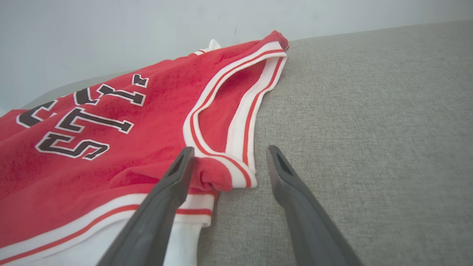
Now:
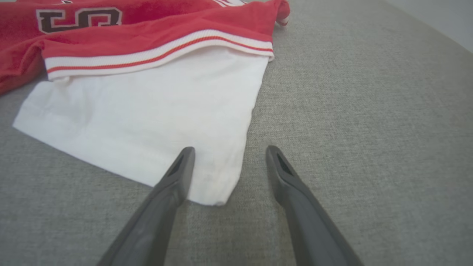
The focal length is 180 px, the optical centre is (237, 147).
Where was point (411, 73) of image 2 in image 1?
out of view
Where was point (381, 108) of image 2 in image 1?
out of view
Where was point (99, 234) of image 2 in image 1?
out of view
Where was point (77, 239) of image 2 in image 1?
out of view
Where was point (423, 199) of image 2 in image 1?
out of view
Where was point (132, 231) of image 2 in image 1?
on the gripper
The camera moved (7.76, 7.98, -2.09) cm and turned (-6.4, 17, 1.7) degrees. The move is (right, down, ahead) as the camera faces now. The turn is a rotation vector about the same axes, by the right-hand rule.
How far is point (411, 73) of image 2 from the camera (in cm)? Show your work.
Same point in image 1: out of view, so can't triangulate
Depth by eye: about 14.6 cm
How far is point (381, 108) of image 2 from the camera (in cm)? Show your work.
Same point in image 1: out of view, so can't triangulate
Depth by eye: about 12.4 cm
